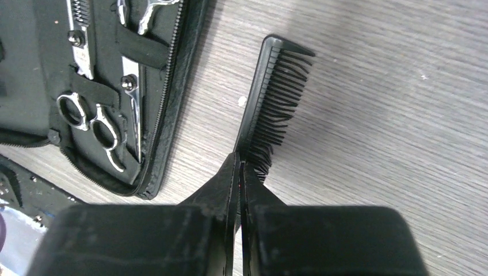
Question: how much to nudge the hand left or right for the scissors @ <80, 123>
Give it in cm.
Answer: Left by 11.9 centimeters.

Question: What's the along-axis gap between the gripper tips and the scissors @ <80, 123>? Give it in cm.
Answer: 4.2 centimeters.

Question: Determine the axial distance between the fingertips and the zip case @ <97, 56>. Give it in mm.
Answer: 52 millimeters.

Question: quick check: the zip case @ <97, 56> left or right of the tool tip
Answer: Left.

